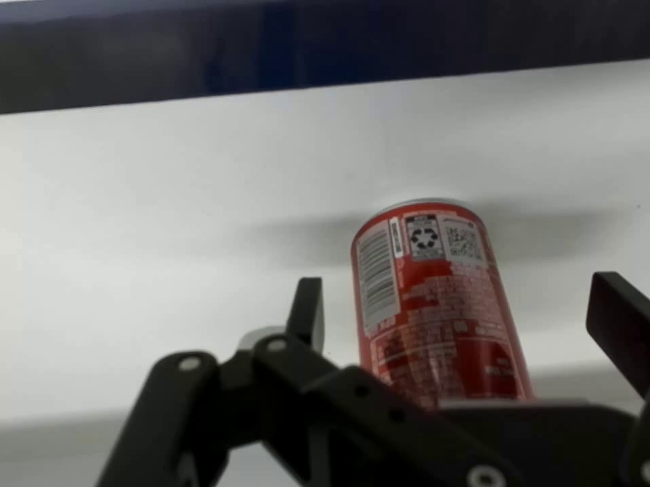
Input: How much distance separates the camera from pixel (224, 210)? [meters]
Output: 0.19
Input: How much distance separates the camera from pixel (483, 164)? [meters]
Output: 0.17
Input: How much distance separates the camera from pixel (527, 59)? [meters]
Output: 0.15
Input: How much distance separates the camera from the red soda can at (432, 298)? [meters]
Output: 0.16
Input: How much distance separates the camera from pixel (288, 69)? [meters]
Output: 0.15
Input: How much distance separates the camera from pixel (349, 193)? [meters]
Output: 0.18
